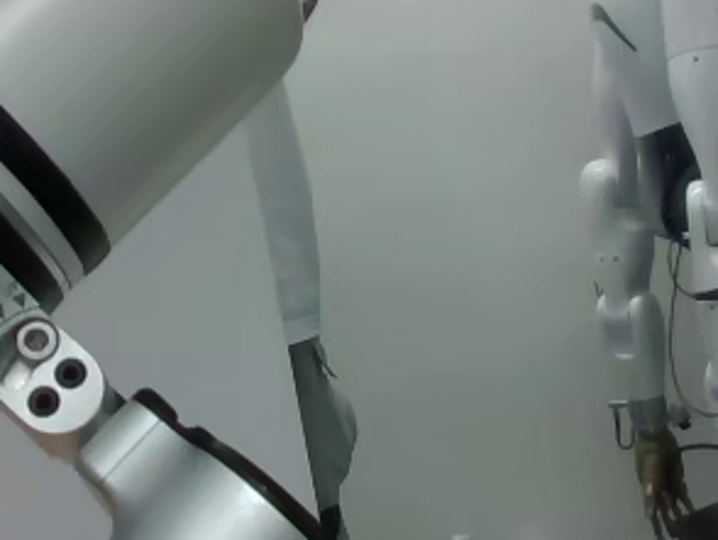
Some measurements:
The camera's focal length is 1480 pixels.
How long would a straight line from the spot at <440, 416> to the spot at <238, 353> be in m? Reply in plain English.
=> I'd say 1.97 m.
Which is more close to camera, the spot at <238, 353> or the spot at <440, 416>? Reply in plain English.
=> The spot at <238, 353> is the nearer one.
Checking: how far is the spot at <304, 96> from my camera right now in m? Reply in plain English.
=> Depth: 2.59 m.
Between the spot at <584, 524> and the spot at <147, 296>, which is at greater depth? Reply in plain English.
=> The spot at <584, 524> is more distant.
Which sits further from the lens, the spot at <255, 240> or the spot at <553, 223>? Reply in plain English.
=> The farther one is the spot at <553, 223>.
